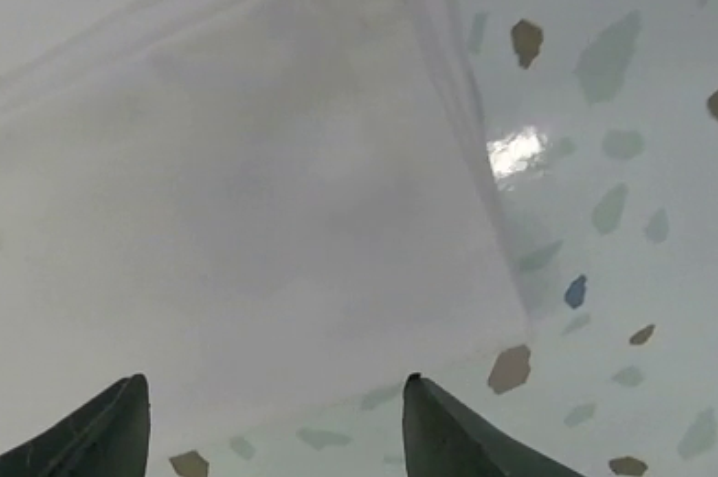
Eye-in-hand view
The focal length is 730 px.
Operator: how far do the fingers have to go forward to get to the white cloth @ column 223, row 200
1: 0.082 metres 2: 0.041 metres
Robot: 1: 0.082 metres
Operator: Is the white cloth @ column 223, row 200 sitting left or right of the fingertips?
1: right 2: left
Robot: 2: left
